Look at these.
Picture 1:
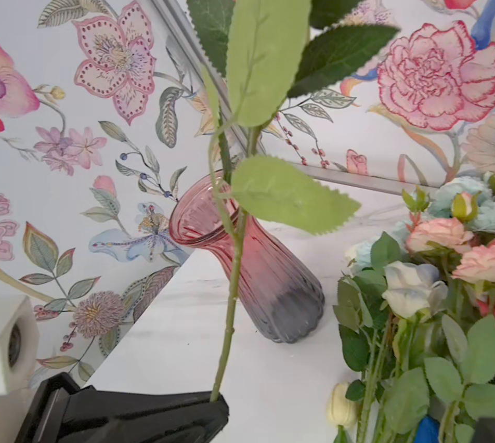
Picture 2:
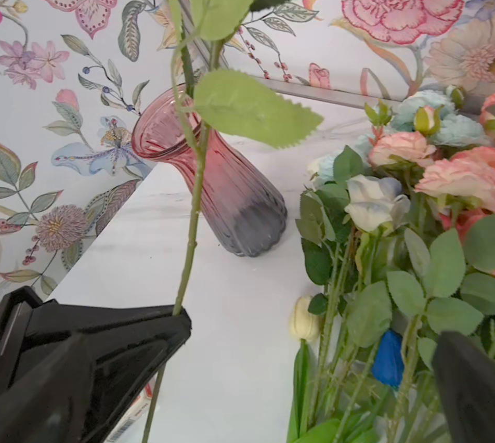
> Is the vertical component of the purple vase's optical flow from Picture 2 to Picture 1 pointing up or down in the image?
down
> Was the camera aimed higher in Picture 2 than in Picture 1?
no
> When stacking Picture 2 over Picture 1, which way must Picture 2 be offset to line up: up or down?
down
